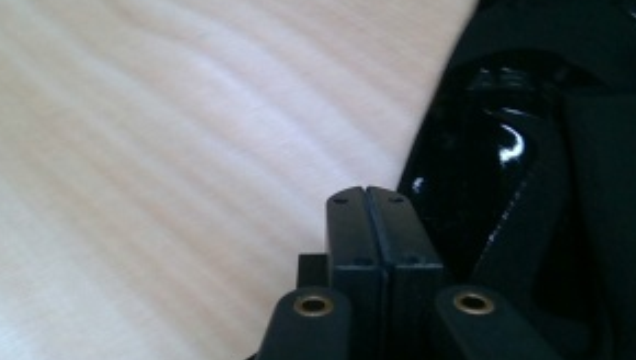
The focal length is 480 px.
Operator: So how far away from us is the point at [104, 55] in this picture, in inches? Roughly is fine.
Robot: 6 in
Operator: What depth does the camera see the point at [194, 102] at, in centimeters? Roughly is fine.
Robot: 14 cm
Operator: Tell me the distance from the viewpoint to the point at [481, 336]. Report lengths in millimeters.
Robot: 61 mm
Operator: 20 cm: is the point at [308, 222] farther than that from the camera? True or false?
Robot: false
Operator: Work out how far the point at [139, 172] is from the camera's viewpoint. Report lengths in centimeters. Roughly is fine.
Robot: 13 cm
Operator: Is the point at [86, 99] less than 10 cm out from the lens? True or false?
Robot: false
